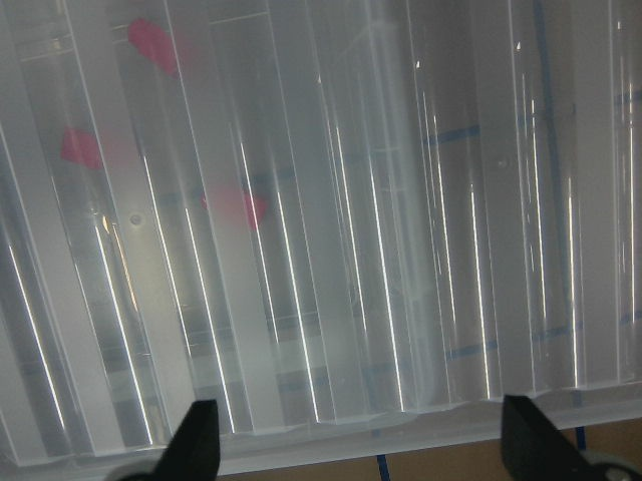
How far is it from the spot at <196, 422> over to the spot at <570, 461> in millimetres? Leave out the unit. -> 97
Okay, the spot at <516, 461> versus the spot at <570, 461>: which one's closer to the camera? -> spot at <570, 461>
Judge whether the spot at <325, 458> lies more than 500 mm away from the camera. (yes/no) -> No.
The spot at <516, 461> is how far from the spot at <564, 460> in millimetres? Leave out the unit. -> 28
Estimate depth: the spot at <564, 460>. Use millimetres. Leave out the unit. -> 110
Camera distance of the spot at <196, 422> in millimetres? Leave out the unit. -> 129
